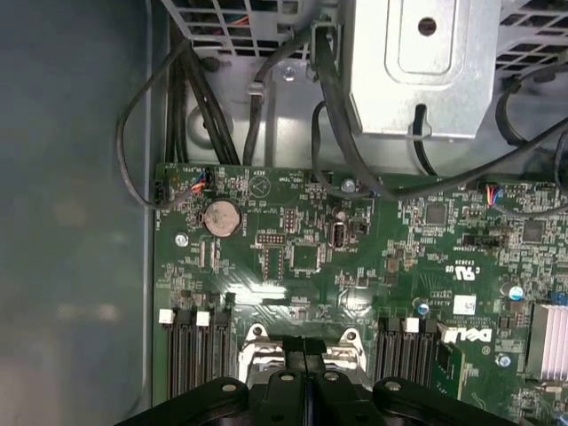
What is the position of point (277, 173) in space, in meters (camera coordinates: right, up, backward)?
(-0.004, 0.025, -0.203)

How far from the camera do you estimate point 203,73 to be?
0.700 ft

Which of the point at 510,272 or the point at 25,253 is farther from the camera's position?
the point at 510,272

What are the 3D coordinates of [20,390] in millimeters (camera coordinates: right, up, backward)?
(-80, -53, -106)

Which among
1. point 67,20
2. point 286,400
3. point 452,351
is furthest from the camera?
point 452,351

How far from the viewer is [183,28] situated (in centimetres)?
16.8

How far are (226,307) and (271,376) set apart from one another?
9.8 centimetres

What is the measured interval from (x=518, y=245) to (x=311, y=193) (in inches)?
5.00

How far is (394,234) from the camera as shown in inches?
8.11

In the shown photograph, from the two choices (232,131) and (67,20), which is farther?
(232,131)

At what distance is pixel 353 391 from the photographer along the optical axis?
103 mm

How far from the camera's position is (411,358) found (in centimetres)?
20.9

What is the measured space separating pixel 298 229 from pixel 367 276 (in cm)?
5.0

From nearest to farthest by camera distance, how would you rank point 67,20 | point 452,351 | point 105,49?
point 67,20 < point 105,49 < point 452,351

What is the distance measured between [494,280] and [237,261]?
0.506 feet

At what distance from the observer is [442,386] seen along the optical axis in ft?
0.64

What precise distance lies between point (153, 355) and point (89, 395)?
0.07m

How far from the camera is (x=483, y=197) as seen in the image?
0.669 feet

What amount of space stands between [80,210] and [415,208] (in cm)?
17.1

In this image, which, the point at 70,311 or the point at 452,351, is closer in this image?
the point at 70,311

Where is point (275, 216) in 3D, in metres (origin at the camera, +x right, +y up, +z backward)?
(-0.005, 0.001, -0.205)

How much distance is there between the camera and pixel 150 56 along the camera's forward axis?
0.19 meters

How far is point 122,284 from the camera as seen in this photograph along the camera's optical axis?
174 mm
